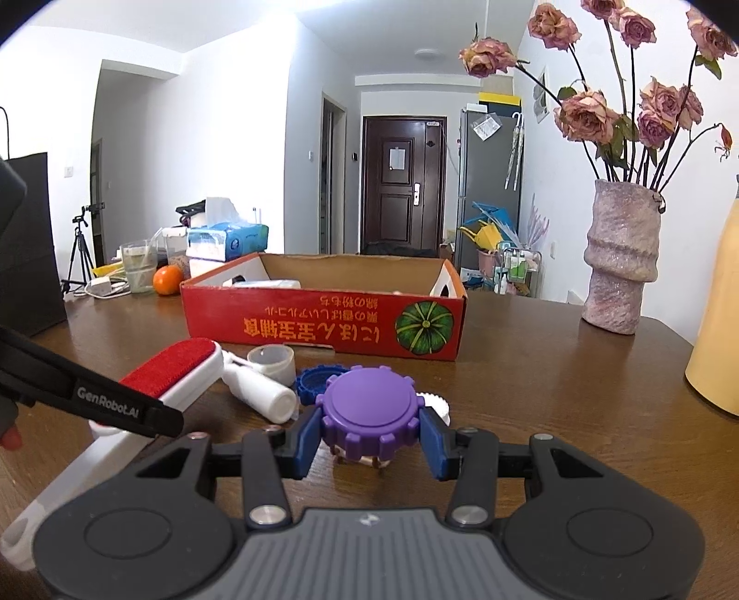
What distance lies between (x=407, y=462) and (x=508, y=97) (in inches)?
132.57

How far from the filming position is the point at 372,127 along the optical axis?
164.75 inches

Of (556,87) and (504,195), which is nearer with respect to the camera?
(556,87)

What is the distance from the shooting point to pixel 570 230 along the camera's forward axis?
1376mm

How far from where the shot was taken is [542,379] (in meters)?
0.324

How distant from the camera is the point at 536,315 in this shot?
0.519 meters

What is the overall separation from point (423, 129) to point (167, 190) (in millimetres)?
3301

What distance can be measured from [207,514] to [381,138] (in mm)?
4986

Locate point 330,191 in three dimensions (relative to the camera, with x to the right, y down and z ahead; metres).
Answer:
(-0.487, -1.679, 3.814)

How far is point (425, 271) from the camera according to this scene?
0.541m

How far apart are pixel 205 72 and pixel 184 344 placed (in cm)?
361.7

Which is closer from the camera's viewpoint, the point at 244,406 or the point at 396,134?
the point at 244,406

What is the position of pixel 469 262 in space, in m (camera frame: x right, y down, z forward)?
(0.879, -0.634, 2.953)

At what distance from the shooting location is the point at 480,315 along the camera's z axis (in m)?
0.502

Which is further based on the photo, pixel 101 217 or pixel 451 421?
pixel 101 217

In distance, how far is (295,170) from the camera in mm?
2791

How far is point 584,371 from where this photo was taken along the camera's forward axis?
0.337m
